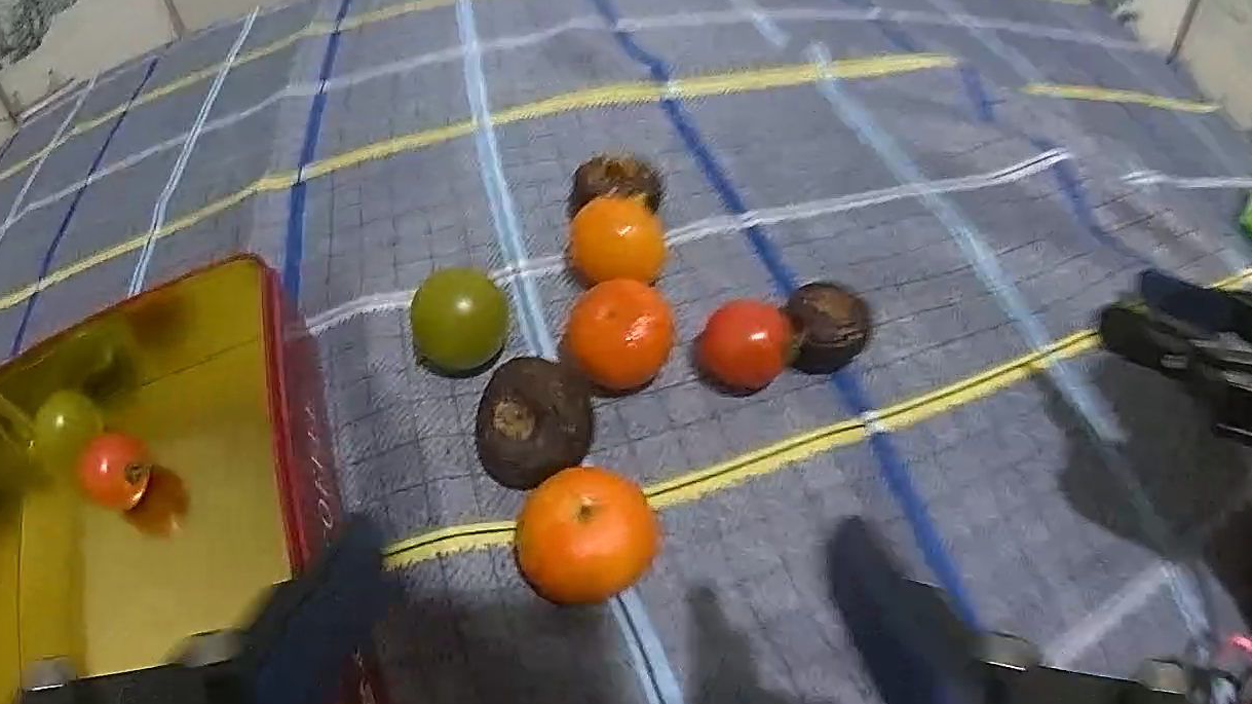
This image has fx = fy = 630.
Query: After a 90-degree counterclockwise rotation of the image, is the red tomato at pixel 742,348 positioned below or above the green fruit at pixel 461,316?
Result: Above
Query: If each object's y is its pixel distance from the top edge of the image, which is farther from zero, the red tomato at pixel 742,348 or the big round orange at pixel 587,533?
Result: The big round orange
Query: Sweeping your eyes across the image from right to left, which do you reach first, the red tomato at pixel 742,348 or the green fruit at pixel 461,316?
Result: The red tomato
